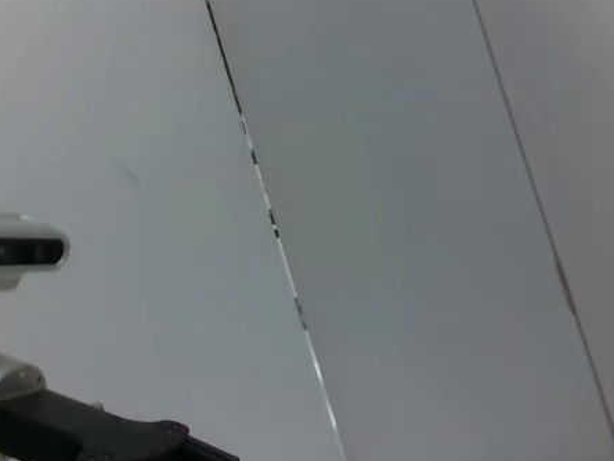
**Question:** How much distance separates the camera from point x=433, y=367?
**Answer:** It's 89.6 cm away.

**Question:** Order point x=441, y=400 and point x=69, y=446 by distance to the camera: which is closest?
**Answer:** Point x=69, y=446, by the look of it.

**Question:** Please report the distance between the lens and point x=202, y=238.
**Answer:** Approximately 101.9 cm.

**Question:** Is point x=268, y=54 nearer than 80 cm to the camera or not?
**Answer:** No

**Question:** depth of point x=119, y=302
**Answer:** Somewhere near 95.7 cm.

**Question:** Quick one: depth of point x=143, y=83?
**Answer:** The camera is 101.4 cm from point x=143, y=83.

